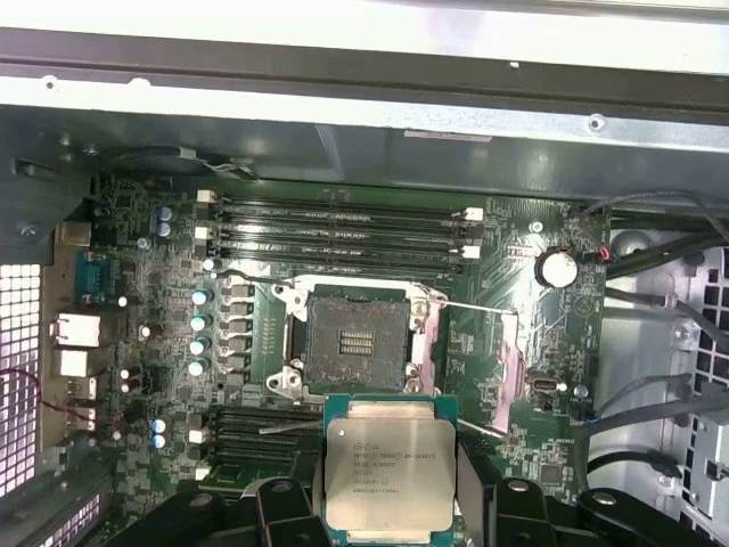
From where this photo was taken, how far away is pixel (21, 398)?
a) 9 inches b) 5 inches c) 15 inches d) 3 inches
a
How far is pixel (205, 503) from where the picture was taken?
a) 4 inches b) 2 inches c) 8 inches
a
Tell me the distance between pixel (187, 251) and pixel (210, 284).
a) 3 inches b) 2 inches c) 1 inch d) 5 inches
c
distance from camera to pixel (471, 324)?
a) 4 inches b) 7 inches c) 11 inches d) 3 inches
c
